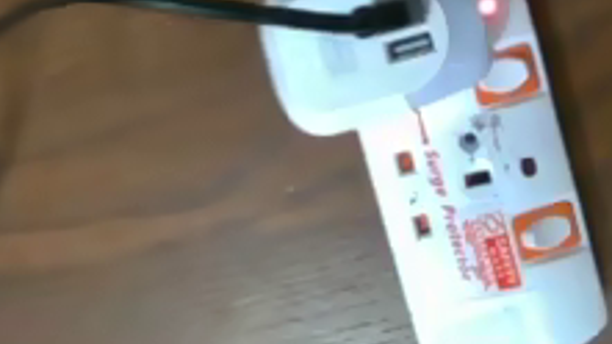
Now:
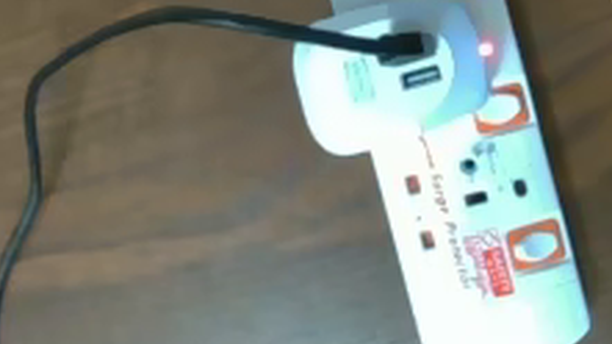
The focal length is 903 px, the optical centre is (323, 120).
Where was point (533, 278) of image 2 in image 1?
[542, 269]
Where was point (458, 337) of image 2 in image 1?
[457, 333]
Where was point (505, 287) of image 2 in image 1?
[510, 278]
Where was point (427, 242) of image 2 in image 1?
[422, 228]
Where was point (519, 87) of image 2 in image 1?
[528, 49]
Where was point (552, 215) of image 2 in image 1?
[565, 196]
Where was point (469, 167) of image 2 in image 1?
[470, 143]
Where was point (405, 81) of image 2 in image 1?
[392, 52]
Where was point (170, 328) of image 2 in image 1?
[143, 313]
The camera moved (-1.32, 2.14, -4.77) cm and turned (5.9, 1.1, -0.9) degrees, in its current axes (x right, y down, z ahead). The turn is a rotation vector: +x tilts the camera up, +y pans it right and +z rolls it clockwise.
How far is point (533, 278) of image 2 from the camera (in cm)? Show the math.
Same point in image 1: (542, 269)
Lens distortion: small
With the camera's turn undone = (542, 269) rotated by (-5.9, -1.1, 0.9) degrees = (525, 369)
Parallax in y = 369 − 278 = 91 px
Pixels from centre = 369 − 120 = 249 px
Depth = (focal length × move down − pixels from centre × move ahead) ÷ parallax = (903 × 2.14 − 249 × (-4.77)) ÷ 91 = (1932.42 − (-1187.73)) ÷ 91 = 3120.15 ÷ 91 = 34.3 cm
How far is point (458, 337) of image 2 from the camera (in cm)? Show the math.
Same point in image 1: (457, 333)
Lens distortion: small
With the camera's turn undone = (457, 333) rotated by (-5.9, -1.1, 0.9) degrees = (439, 435)
Parallax in y = 435 − 337 = 98 px
Pixels from centre = 435 − 120 = 315 px
Depth = (focal length × move down − pixels from centre × move ahead) ÷ parallax = (903 × 2.14 − 315 × (-4.77)) ÷ 98 = (1932.42 − (-1502.55)) ÷ 98 = 3434.97 ÷ 98 = 35.1 cm
